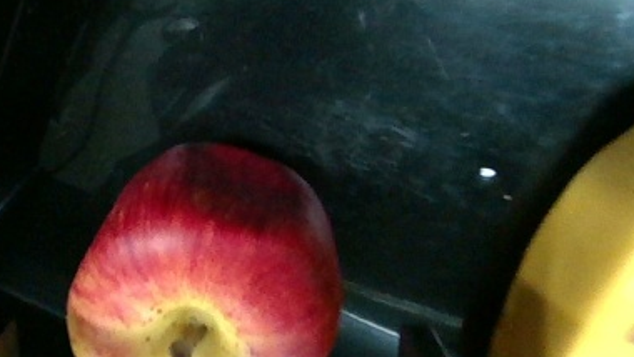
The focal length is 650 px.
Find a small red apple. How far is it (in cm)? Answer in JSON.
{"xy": [207, 289], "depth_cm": 14.2}
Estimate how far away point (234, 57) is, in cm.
19.3
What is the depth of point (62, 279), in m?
0.222
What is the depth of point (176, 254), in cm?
14.3
